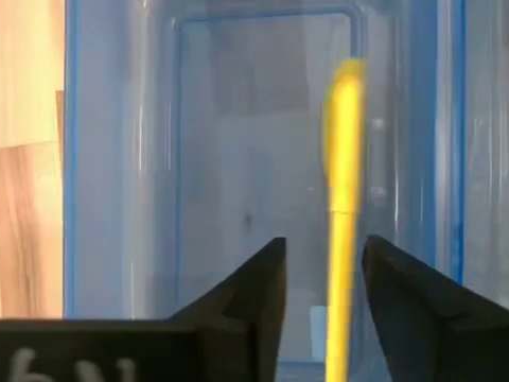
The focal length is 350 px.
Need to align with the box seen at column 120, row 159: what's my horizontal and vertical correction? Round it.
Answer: Left by 10 cm, then up by 1 cm
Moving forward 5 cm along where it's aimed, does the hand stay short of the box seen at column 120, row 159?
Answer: Yes
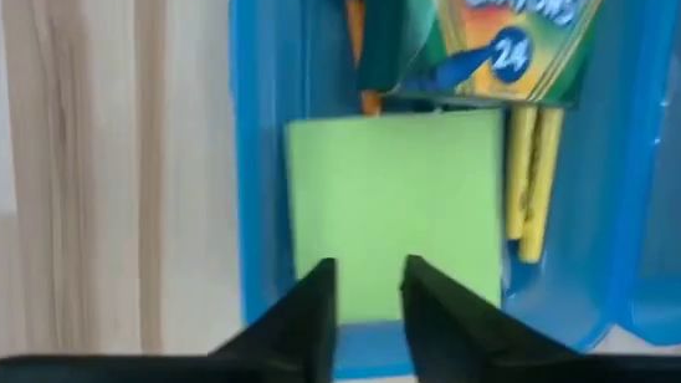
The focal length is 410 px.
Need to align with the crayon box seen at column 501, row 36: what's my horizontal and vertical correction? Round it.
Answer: Right by 4 cm, then up by 6 cm
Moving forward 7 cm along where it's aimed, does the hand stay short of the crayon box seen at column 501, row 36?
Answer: No
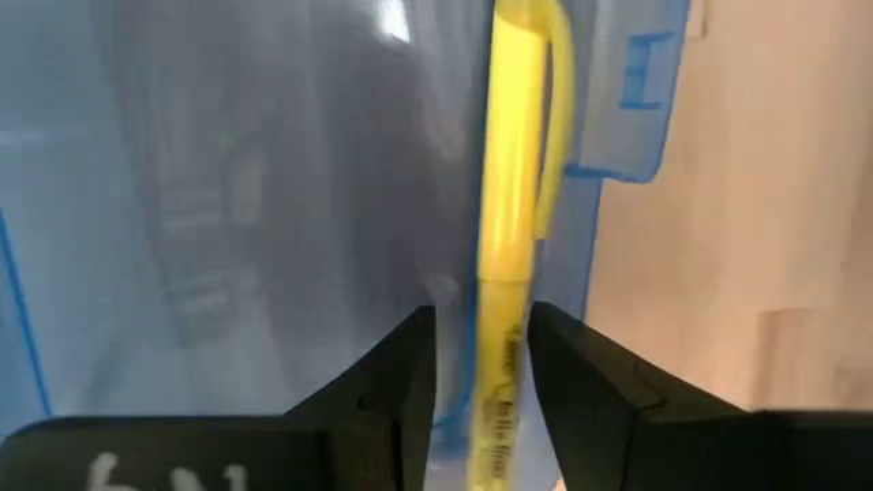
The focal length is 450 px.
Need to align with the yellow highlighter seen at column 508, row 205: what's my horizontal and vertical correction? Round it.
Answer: Right by 0 cm, then up by 3 cm
